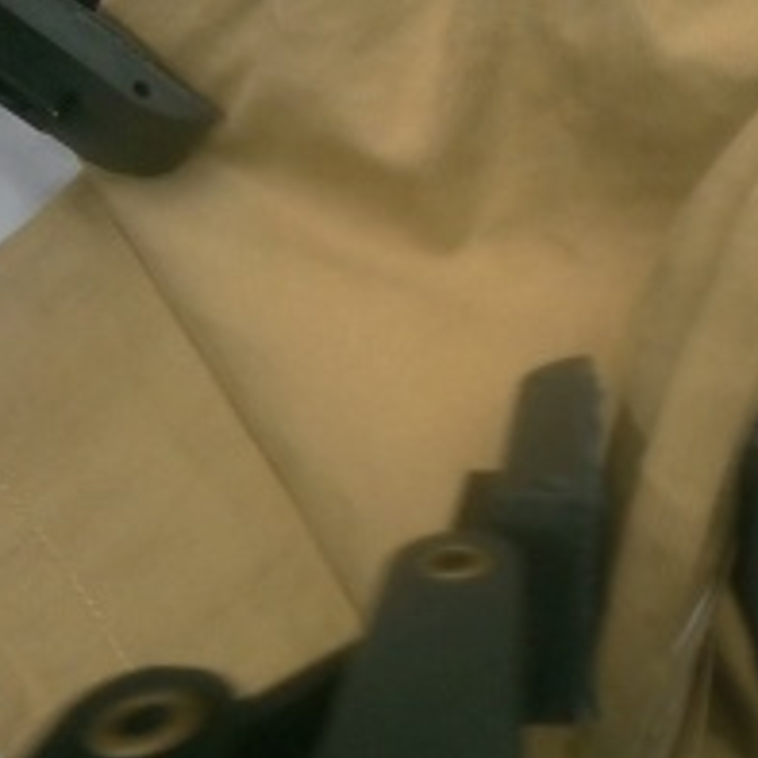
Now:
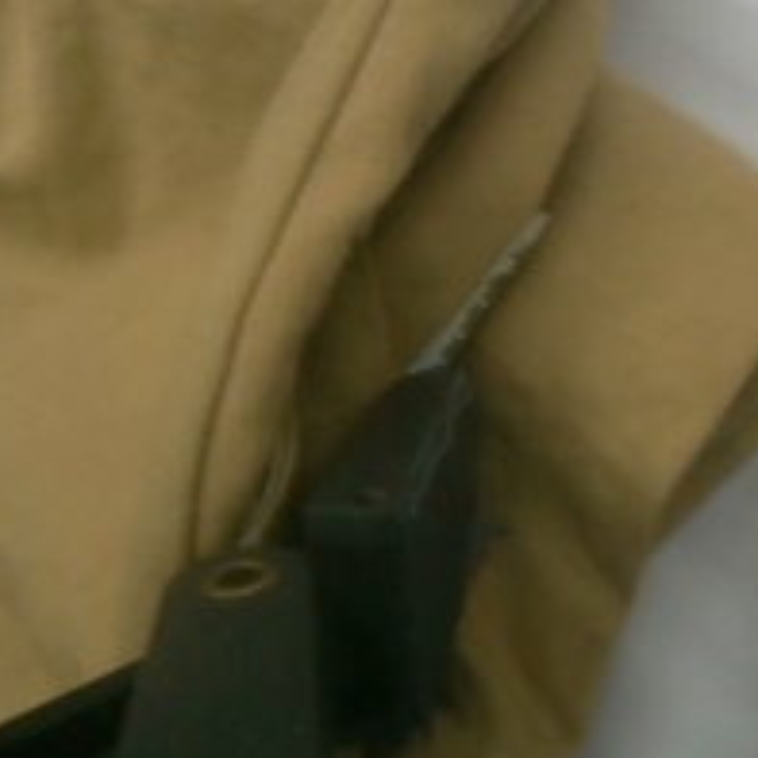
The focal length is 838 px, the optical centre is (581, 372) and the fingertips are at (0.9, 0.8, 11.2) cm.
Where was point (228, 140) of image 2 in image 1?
[599, 174]
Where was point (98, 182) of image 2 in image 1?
[463, 181]
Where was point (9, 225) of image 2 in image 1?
[372, 200]
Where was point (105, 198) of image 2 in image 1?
[464, 195]
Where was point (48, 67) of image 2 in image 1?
[456, 76]
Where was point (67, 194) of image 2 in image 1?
[436, 186]
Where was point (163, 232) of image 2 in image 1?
[506, 237]
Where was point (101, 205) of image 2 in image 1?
[459, 201]
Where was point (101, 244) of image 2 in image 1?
[447, 235]
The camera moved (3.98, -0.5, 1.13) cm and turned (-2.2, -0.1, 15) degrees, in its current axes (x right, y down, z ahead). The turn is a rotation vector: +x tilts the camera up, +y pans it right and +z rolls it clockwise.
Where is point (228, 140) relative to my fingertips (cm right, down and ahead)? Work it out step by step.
Match in image 1: (599, 174)
Lens distortion: small
Without the rotation = (599, 174) rotated by (2.2, 0.1, -15) degrees = (544, 142)
Shift in x = 544 - 228 = 316 px
Pixels from centre = 544 - 581 = -37 px
Depth = (focal length * move right - pixels from centre * move ahead) / shift = (838 * 3.98 - (-37) * 1.13) / 316 = (3335.24 - (-41.81)) / 316 = 3377.05 / 316 = 10.7 cm
Right of the camera = (x - centre x) * depth / focal length = (228 - 581) * 10.7 / 838 = -4.5 cm
Down from the camera = (y - centre y) * depth / focal length = (140 - 372) * 10.7 / 838 = -3.0 cm
From the fingertips = (right, down, depth) - fingertips = (-4.5, -3.0, 10.7) - (0.9, 0.8, 11.2) = (-5.4, -3.8, -0.5) cm
Would closing now pinch that exact spot? no
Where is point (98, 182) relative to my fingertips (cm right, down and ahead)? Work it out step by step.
Match in image 1: (463, 181)
Lens distortion: small
Without the rotation = (463, 181) rotated by (2.2, 0.1, -15) degrees = (413, 185)
Shift in x = 413 - 98 = 315 px
Pixels from centre = 413 - 581 = -168 px
Depth = (focal length * move right - pixels from centre * move ahead) / shift = (838 * 3.98 - (-168) * 1.13) / 315 = (3335.24 - (-189.84)) / 315 = 3525.08 / 315 = 11.2 cm
Right of the camera = (x - centre x) * depth / focal length = (98 - 581) * 11.2 / 838 = -6.5 cm
Down from the camera = (y - centre y) * depth / focal length = (182 - 372) * 11.2 / 838 = -2.5 cm
From the fingertips = (right, down, depth) - fingertips = (-6.5, -2.5, 11.2) - (0.9, 0.8, 11.2) = (-7.4, -3.3, 0.0) cm
Would closing now pinch that exact spot? no
